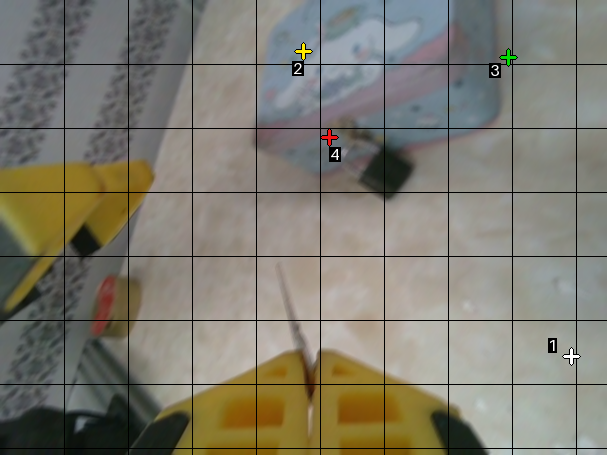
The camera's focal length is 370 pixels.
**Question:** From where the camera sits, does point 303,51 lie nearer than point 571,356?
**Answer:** No.

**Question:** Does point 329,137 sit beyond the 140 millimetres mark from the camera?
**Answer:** Yes.

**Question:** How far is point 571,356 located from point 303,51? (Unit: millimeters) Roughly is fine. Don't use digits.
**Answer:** Two hundred sixty-eight millimetres.

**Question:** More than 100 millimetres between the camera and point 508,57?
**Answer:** Yes.

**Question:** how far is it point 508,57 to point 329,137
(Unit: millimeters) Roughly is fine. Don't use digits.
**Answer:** One hundred thirty-two millimetres.

